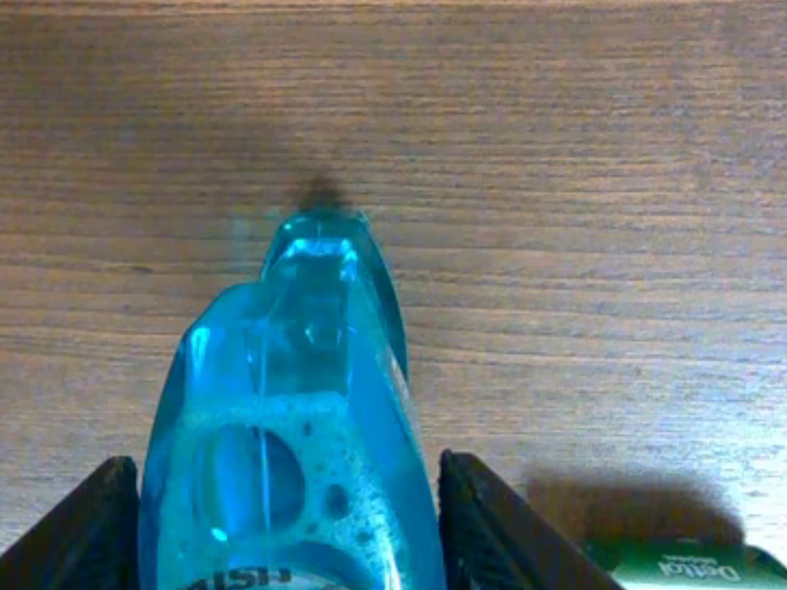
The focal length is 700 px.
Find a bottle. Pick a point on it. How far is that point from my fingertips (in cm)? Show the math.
Where the fingertips would meet: pixel (291, 492), depth ≈ 9.5 cm
Bottle: pixel (288, 537), depth ≈ 7.4 cm
Ahead = object depth − fingertip depth = 7.4 − 9.5 = -2.1 cm
Right of the fingertips ≈ 0.0 cm
Down from the fingertips ≈ -0.3 cm
Straight-line distance = √(ahead² + right² + down²) = √((-2.1)² + 0.0² + (-0.3)²) = 2.1 cm
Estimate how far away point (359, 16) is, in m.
0.203
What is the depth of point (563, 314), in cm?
21.0
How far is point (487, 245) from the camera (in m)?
0.209
